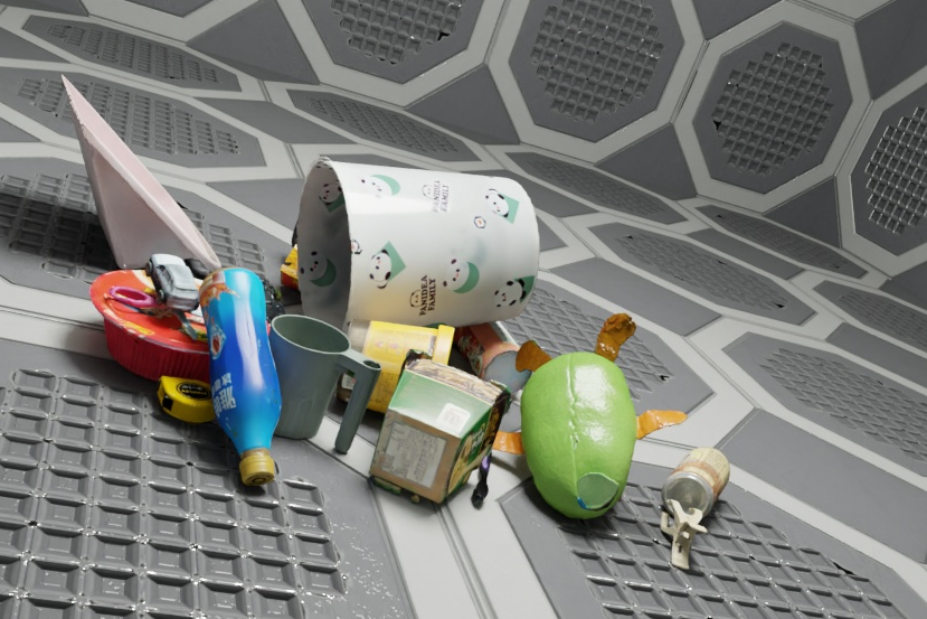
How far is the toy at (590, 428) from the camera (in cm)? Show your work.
Edge pixels: (495, 450), (631, 318)
Physical size: about 20.6 cm
Size in the image = sqrt((631 - 495)^2 + (450 - 318)^2) = 190 px
Focal length: about 1030 px
Distance = focal length * physical size / size in the image = 1030 * 20.6 / 190 = 111.7 cm
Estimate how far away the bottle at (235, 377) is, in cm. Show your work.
Edge pixels: (229, 267), (257, 486)
Physical size: about 21.0 cm
Size in the image = sqrt((257 - 229)^2 + (486 - 267)^2) = 221 px
Distance = focal length * physical size / size in the image = 1030 * 21.0 / 221 = 97.9 cm
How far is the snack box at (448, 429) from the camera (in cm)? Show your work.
Edge pixels: (456, 368), (415, 501)
Physical size: about 13.9 cm
Size in the image = sqrt((456 - 415)^2 + (501 - 368)^2) = 139 px
Distance = focal length * physical size / size in the image = 1030 * 13.9 / 139 = 103.0 cm
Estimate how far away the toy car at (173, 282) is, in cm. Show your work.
Edge pixels: (163, 253), (186, 311)
Physical size: about 6.5 cm
Size in the image = sqrt((186 - 163)^2 + (311 - 253)^2) = 62 px
Distance = focal length * physical size / size in the image = 1030 * 6.5 / 62 = 108.0 cm
